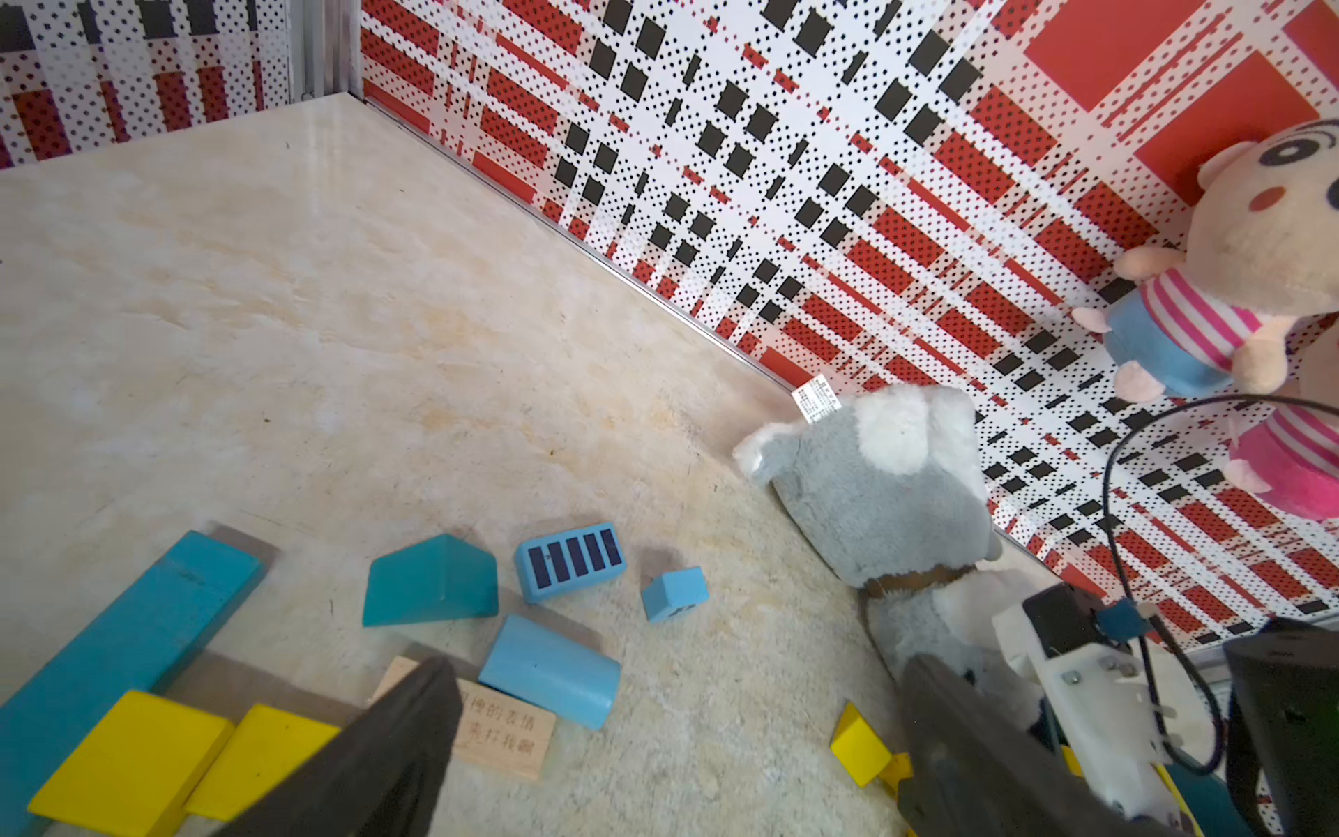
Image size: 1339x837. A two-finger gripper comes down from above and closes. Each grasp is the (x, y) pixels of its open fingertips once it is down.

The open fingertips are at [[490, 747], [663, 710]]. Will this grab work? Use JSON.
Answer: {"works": false, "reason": "finger_hits_object"}

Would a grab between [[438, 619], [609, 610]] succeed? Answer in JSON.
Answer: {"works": false, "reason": "slips"}

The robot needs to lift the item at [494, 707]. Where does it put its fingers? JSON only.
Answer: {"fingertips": [[457, 668], [615, 715]]}

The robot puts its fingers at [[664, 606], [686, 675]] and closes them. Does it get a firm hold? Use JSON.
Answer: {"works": false, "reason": "finger_hits_object"}

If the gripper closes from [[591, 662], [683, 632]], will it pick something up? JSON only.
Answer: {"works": false, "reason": "finger_hits_object"}

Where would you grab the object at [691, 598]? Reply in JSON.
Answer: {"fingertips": [[658, 567], [678, 638]]}

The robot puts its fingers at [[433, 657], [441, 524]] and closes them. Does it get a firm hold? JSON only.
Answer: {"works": true}

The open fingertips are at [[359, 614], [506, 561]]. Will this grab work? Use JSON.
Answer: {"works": false, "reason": "slips"}

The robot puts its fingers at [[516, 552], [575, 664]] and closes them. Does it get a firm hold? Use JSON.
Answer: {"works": false, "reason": "blocked"}

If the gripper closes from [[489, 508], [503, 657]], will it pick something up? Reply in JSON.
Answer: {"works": false, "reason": "misses"}

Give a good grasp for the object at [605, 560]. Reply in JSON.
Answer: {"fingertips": [[554, 522], [582, 612]]}

